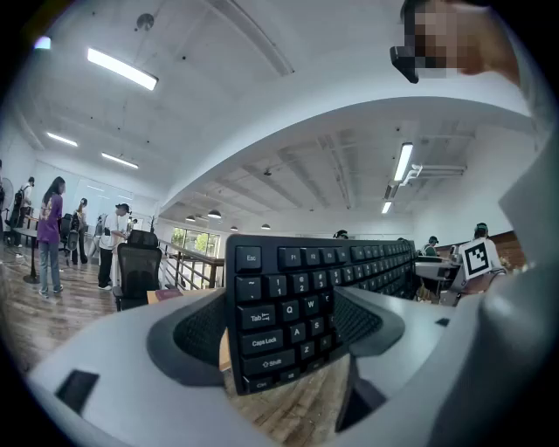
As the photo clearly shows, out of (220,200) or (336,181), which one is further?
(220,200)

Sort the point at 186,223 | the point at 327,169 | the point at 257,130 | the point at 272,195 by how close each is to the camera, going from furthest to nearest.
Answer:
1. the point at 186,223
2. the point at 272,195
3. the point at 327,169
4. the point at 257,130

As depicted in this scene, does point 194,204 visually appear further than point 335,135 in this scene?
Yes

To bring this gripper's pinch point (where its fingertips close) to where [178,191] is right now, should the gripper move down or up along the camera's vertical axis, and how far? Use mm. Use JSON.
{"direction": "up", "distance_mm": 807}

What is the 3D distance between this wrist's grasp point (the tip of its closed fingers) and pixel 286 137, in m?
1.250

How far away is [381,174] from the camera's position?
113.86 inches

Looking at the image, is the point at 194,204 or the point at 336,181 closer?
the point at 336,181

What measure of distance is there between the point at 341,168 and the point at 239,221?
6.790 metres

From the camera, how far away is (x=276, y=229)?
7560 millimetres

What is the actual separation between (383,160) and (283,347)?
3741 mm

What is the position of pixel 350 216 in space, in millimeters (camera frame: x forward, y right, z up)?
(5674, 3357, 368)

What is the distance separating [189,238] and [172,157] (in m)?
4.954

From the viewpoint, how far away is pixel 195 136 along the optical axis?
2630mm

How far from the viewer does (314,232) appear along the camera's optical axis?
21.186 feet

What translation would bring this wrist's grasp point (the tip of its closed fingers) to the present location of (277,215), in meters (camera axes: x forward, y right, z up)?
(7.441, -0.080, 0.610)

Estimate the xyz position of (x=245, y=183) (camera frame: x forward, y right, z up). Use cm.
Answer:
(488.3, -126.3, 159.3)

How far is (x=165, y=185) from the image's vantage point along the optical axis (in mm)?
3876

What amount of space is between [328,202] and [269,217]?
3582mm

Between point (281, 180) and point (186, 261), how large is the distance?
23.472ft

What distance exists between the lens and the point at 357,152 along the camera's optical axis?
7.960ft

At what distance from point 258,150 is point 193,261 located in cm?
849.9

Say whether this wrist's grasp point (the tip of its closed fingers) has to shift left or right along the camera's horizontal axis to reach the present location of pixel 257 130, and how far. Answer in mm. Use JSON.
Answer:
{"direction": "left", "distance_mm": 229}

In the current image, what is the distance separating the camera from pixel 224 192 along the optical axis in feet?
17.988

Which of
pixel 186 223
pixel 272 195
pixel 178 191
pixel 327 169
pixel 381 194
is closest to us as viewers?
pixel 178 191

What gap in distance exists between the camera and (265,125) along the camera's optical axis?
113.2cm

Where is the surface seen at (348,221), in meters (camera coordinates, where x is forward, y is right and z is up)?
(5.685, 3.268, 0.164)

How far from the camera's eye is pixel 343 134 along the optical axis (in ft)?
6.754
